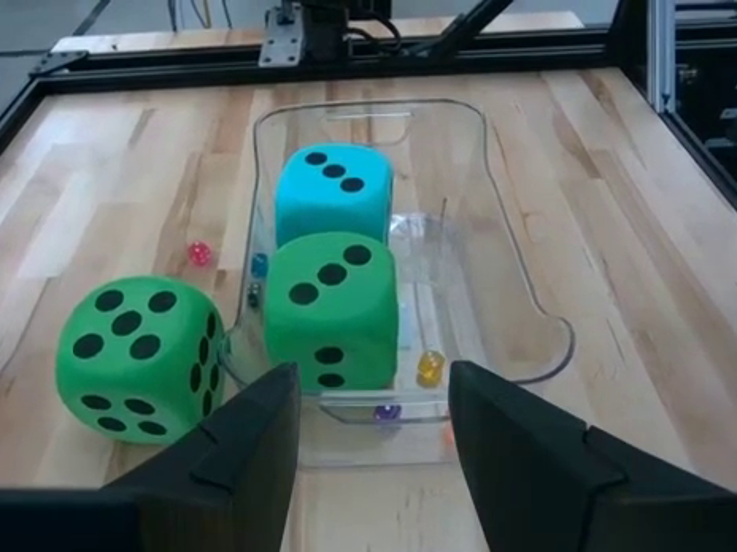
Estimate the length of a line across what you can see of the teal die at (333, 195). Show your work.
True size ≈ 8.0 cm
Edges: (277, 195), (391, 195)
Size in the image = 391 − 277 = 114 px
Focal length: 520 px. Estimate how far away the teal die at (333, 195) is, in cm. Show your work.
Depth = focal length × true size / size in the image = 520 × 8.0 / 114 = 36.5 cm
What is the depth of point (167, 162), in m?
0.54
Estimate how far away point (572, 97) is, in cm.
58.6
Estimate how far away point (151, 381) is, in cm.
27.3
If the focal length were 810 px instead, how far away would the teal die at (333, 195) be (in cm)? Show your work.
Depth = focal length × true size / size in the image = 810 × 8.0 / 114 = 56.8 cm
